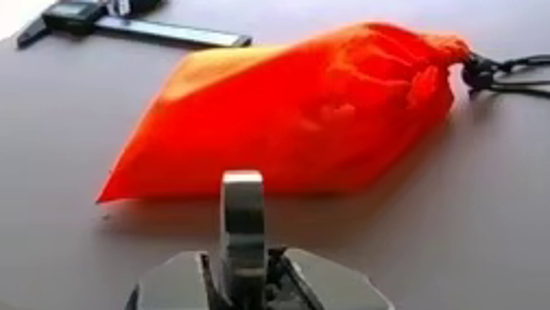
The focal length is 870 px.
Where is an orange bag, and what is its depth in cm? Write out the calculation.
Position in the image: (317, 114)
Endpoints: (127, 145), (450, 91)
Size in the image = √((450 − 127)² + (145 − 91)²) = 327 px
True size ≈ 18.3 cm
Depth = focal length × true size / size in the image = 870 × 18.3 / 327 = 48.7 cm
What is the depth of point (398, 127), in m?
0.45
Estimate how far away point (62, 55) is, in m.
0.73
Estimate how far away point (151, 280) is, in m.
0.09
